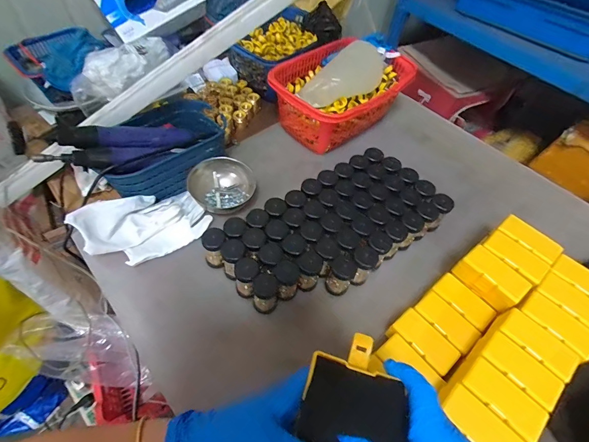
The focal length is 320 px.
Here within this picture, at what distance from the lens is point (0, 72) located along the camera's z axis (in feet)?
2.047

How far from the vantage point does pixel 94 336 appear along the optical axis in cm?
75.1

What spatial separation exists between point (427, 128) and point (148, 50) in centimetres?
63.9

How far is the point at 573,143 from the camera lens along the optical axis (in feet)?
3.697

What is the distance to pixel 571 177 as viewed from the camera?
111.2 cm

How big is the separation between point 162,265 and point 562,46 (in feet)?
4.525

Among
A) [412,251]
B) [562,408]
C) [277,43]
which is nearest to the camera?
[562,408]

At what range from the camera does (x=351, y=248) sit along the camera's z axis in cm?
46.6

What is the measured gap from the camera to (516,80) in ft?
4.835

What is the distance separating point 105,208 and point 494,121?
1.744m

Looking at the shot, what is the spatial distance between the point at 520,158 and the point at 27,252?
168.7 centimetres

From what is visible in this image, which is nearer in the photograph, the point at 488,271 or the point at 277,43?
the point at 488,271

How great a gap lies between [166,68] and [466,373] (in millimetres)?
623

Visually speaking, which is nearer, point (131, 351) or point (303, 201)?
point (303, 201)

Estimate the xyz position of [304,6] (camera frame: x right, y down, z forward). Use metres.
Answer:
(0.028, -0.626, 0.936)

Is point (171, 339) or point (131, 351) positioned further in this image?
point (131, 351)

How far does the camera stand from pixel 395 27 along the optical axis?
140.5 centimetres

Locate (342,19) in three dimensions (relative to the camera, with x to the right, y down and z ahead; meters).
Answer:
(0.154, -0.659, 1.057)

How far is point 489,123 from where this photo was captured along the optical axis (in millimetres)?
1600

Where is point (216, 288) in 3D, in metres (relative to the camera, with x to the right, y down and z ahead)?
(-0.119, 0.103, 0.476)

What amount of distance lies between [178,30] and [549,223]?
88.9 centimetres

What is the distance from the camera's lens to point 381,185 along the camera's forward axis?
1.789 ft

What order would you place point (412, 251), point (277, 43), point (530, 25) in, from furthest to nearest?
1. point (530, 25)
2. point (277, 43)
3. point (412, 251)
